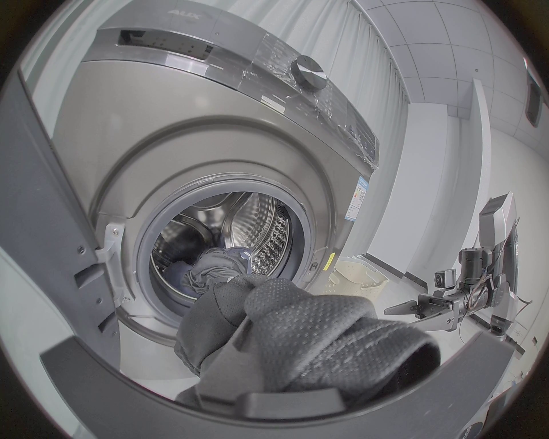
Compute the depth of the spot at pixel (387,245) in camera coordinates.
Looks like 1.96 m.

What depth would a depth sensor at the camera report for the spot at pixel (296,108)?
The spot at pixel (296,108) sits about 0.17 m away.

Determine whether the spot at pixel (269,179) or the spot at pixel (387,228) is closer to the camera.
The spot at pixel (269,179) is closest.

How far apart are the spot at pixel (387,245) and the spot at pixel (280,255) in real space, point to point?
Straight line: 2.39 m.

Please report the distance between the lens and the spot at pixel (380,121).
Looks like 1.22 m.

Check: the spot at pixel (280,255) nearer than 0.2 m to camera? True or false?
False

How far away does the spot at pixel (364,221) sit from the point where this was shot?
1.71 m or so.

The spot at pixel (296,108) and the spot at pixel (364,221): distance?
It comes to 1.92 m.

